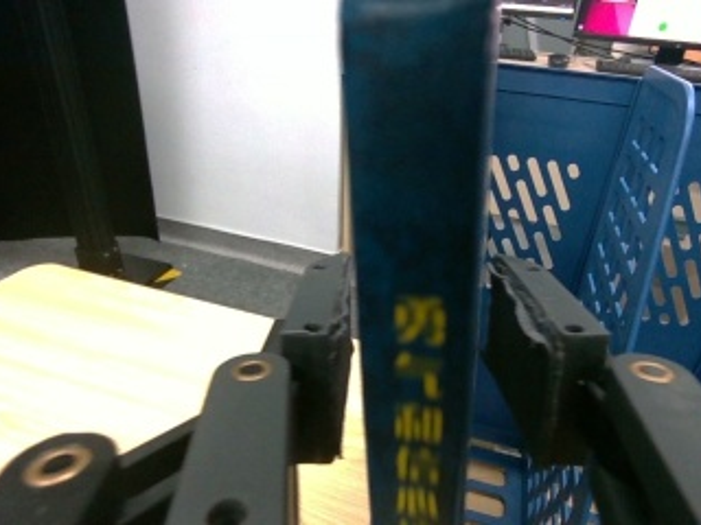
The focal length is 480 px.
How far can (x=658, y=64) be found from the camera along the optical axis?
141.2 cm

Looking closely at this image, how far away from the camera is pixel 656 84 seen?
0.19 m

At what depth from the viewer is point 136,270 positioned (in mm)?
1669

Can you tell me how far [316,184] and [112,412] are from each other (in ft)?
4.06

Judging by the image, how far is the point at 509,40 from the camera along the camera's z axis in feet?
5.55

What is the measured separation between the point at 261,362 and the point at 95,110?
1546 mm

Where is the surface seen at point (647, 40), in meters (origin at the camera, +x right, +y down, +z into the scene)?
(0.899, -0.674, 1.377)

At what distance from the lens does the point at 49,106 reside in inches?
51.72

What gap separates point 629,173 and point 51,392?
434 mm

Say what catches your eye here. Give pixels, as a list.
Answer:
- dark blue book [419,165]

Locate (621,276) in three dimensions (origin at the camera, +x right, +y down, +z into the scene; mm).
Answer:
(115, 6, 195)

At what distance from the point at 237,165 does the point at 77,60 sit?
1.693ft

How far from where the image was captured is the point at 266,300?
1534 millimetres

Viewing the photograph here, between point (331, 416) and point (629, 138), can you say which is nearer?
point (331, 416)

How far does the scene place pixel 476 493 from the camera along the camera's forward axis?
12.60 inches

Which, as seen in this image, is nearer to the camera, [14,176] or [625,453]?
[625,453]

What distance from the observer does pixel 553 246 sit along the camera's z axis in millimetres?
272

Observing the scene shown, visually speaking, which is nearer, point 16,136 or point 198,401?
point 198,401
